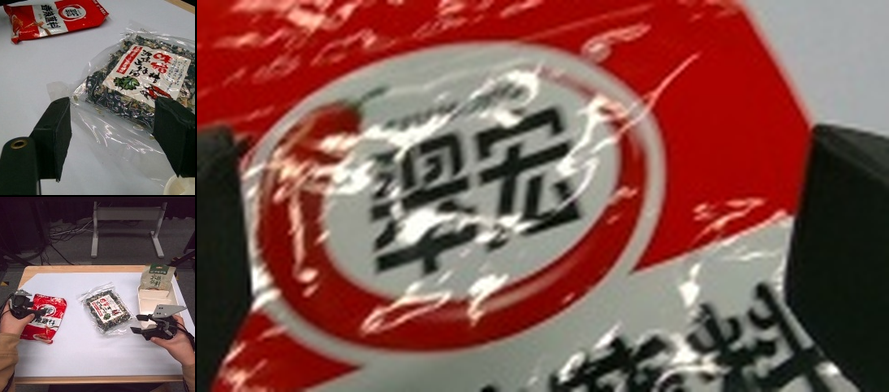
Tell me how far it is between the surface at (536, 52) and the red sachet at (462, 324).
a. 0.060 metres
b. 0.029 metres
a
Kindly provide the distance between the surface at (718, 45) and the surface at (389, 346).
a. 0.097 metres
b. 0.165 metres
a
What's the z-distance of the red sachet at (462, 324) from the camera?
a. 0.145 metres
b. 0.031 metres
c. 0.068 metres
d. 0.311 metres
a
